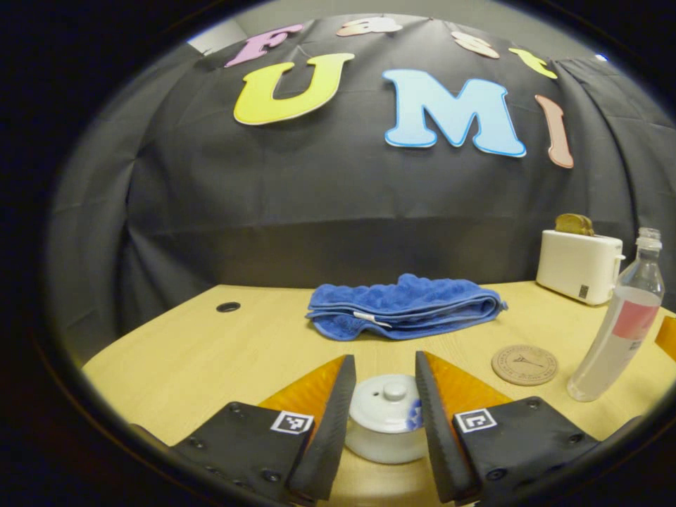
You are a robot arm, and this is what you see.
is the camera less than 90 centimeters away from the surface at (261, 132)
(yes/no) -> Yes
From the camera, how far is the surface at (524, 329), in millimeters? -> 262 millimeters
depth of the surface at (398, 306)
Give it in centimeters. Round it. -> 38 centimeters
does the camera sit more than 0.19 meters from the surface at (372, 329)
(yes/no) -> Yes
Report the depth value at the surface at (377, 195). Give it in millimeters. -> 504 millimeters
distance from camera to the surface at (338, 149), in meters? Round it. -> 0.50 meters
